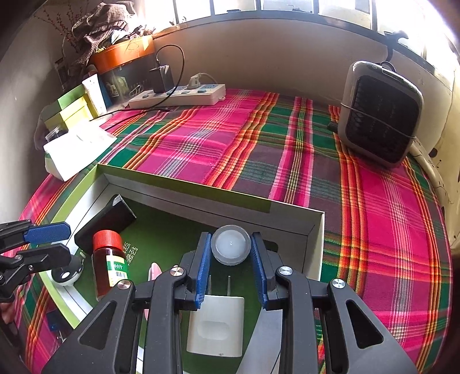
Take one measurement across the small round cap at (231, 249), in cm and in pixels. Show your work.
Physical size ~ 2.9 cm
Endpoints: (231, 224), (231, 265)
Size in pixels = 265 - 224 = 41 px
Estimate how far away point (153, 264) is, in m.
0.119
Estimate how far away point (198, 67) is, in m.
0.437
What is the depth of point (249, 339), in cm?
8.8
